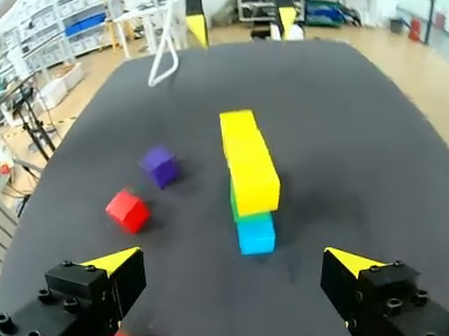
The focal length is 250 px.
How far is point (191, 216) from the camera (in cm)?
25.4
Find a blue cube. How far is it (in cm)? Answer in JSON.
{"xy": [255, 235], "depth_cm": 20.5}
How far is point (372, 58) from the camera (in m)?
2.286
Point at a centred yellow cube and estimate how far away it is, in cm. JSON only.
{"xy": [255, 182], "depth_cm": 16.6}
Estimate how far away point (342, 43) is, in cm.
60.4
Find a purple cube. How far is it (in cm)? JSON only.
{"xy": [160, 162], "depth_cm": 27.3}
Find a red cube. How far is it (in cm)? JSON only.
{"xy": [126, 209], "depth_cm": 22.9}
